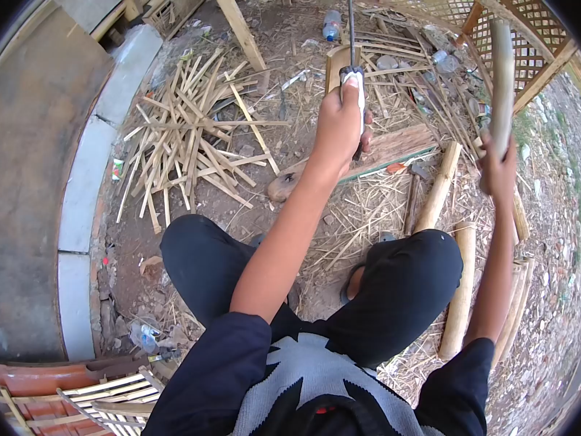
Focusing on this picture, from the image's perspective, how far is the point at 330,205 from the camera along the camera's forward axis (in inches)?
30.24

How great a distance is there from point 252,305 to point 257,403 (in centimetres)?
13.4

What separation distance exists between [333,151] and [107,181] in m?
1.115

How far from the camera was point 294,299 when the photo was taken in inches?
28.86

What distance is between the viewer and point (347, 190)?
2.562ft

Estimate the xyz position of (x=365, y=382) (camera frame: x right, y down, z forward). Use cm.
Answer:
(10.9, 23.4, 24.2)

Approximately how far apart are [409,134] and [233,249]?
0.784 metres

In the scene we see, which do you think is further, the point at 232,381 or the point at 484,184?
the point at 484,184

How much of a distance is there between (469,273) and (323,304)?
56.7cm

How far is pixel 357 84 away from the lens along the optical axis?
0.235 m

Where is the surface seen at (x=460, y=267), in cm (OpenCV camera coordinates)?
(24.6, 6.9, 24.8)

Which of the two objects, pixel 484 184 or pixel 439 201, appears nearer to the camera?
pixel 484 184

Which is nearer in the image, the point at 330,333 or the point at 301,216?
the point at 301,216

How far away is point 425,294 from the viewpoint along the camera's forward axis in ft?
0.820

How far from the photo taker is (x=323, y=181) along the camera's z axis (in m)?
0.239

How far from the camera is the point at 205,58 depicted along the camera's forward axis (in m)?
0.909

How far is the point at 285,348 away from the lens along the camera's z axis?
0.351m

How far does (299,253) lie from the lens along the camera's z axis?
0.280m

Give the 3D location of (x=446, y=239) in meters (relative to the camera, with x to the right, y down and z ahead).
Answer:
(0.223, 0.028, 0.260)

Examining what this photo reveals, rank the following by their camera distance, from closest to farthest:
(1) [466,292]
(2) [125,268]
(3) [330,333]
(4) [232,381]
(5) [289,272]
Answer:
1. (4) [232,381]
2. (5) [289,272]
3. (3) [330,333]
4. (1) [466,292]
5. (2) [125,268]

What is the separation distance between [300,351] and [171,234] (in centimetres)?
29.6

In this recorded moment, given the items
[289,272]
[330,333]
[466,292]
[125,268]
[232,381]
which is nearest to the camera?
[232,381]

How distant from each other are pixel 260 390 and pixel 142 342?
2.825 feet
